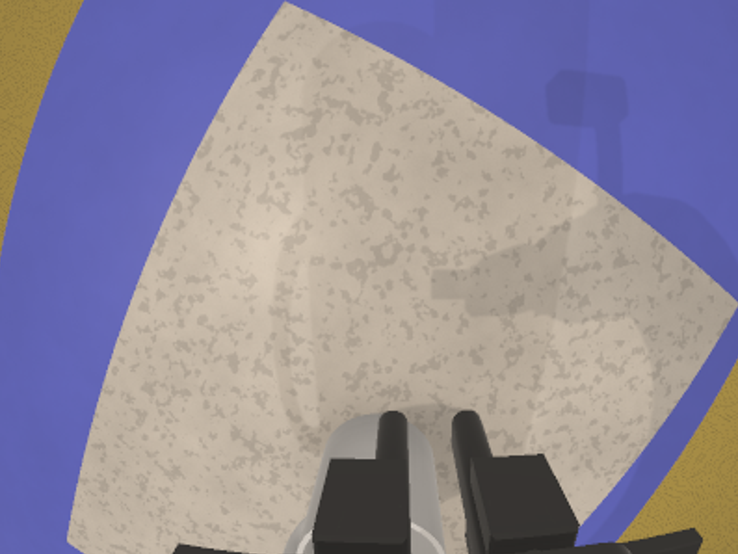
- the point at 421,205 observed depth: 0.283 metres.
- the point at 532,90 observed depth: 0.266 metres.
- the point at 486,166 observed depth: 0.276 metres.
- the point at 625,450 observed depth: 0.306 metres.
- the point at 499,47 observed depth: 0.262 metres.
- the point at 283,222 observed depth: 0.290 metres.
